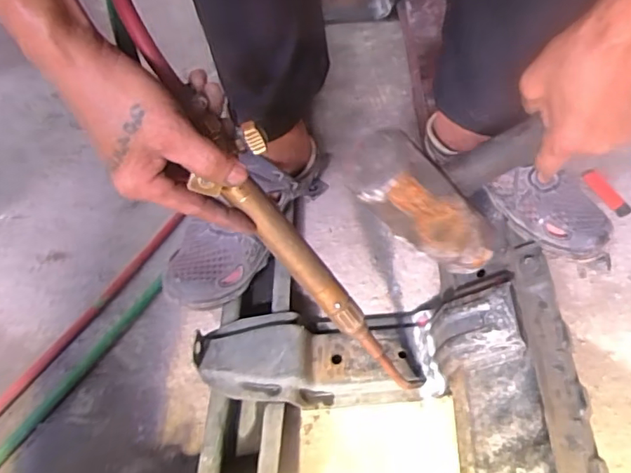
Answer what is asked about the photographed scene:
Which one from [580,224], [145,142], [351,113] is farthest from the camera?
[351,113]

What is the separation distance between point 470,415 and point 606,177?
0.41m

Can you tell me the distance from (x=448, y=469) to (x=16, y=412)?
0.43 metres

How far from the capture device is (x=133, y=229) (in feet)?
2.37

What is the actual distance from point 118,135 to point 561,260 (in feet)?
1.68

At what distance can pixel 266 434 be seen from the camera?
1.711 feet

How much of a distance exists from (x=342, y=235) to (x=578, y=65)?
39.9 centimetres

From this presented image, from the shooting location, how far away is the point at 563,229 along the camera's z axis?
20.21 inches

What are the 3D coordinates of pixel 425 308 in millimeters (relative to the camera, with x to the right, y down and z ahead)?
(131, 82, 604)

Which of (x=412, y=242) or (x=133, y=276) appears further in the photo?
(x=133, y=276)

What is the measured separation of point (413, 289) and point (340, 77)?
41.9 centimetres

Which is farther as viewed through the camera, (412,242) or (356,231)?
(356,231)

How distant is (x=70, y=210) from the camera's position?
755 millimetres

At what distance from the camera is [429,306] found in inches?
23.86

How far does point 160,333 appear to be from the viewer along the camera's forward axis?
24.84 inches

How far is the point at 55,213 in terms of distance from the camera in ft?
2.48

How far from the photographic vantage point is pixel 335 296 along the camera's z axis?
0.45m

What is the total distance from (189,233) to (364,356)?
0.24 meters

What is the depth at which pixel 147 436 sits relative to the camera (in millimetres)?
583

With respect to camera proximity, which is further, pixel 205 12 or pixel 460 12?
pixel 205 12

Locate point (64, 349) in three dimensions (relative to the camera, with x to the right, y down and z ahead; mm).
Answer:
(-262, 117, 641)

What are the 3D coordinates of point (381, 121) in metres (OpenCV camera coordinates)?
(0.104, -0.177, 0.781)

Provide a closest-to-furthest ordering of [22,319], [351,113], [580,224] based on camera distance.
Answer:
[580,224]
[22,319]
[351,113]
